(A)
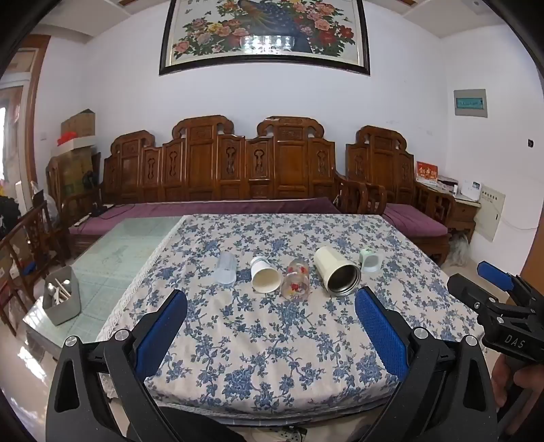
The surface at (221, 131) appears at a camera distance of 58.6 inches.
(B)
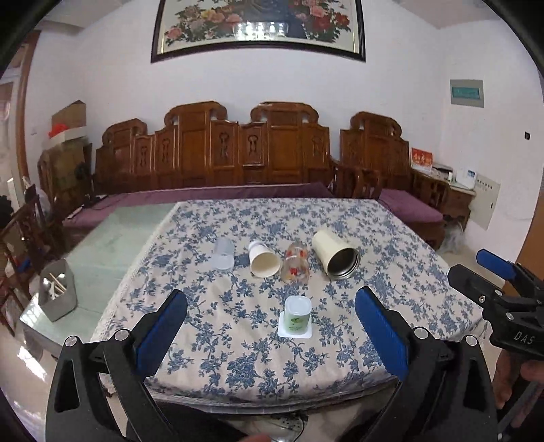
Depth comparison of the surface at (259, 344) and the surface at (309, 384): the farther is the surface at (259, 344).
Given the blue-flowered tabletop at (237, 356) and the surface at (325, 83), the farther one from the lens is the surface at (325, 83).
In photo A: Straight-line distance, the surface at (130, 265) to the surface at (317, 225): 28.6 inches.
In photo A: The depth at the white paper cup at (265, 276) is 18.9 inches.
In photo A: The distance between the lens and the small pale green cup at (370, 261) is 23.0 inches.
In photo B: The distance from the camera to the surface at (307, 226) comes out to 28.6 inches.
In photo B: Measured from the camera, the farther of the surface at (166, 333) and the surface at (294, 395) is the surface at (294, 395).
